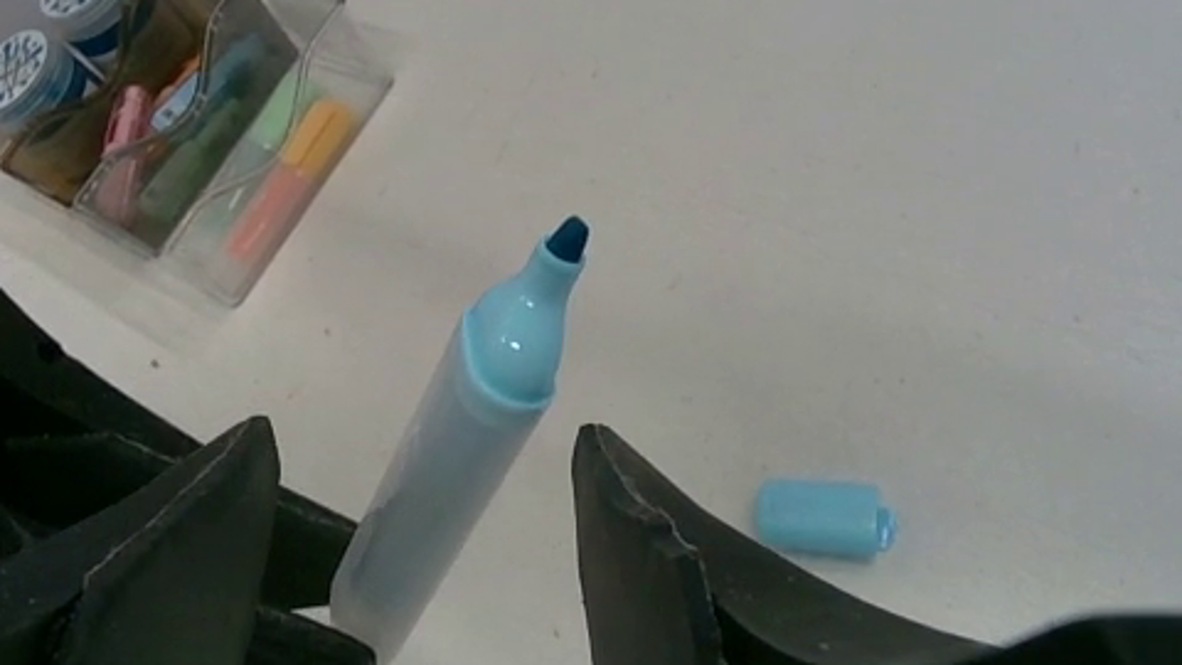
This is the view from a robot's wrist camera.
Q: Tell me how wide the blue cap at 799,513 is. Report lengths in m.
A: 0.024 metres
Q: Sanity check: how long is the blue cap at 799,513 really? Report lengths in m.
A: 0.046 metres
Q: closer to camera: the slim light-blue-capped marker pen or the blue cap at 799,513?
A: The slim light-blue-capped marker pen
